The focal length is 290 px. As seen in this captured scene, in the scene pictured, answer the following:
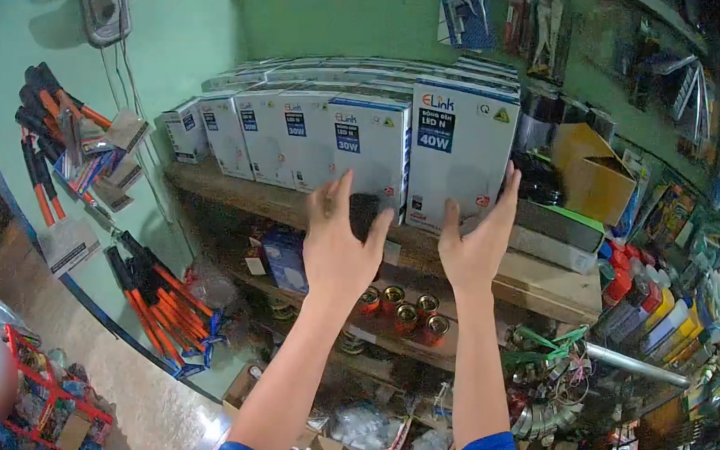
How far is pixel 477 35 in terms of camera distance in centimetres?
48.7

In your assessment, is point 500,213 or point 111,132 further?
point 111,132

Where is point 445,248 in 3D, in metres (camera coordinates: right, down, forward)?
(0.103, 0.026, 0.330)

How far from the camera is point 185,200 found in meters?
0.67

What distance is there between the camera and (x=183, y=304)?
697 mm

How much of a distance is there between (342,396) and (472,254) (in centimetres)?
96.3

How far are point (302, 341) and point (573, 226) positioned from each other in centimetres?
39.0

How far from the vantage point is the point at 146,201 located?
24.84 inches

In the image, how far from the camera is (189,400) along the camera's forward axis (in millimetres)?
1250

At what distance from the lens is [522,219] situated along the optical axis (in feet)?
1.16

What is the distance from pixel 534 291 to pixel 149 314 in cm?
88.6

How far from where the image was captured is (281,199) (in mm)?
632

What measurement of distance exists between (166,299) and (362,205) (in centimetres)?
64.2

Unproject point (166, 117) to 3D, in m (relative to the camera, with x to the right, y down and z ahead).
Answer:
(-0.481, -0.288, 0.562)

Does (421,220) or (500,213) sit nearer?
(500,213)

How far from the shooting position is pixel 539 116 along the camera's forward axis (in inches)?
16.52

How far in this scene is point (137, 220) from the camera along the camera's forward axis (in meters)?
0.64

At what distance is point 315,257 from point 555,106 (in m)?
0.50

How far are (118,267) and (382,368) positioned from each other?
2.933 ft

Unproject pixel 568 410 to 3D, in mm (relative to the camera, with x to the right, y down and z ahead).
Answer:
(387, 317, 323)
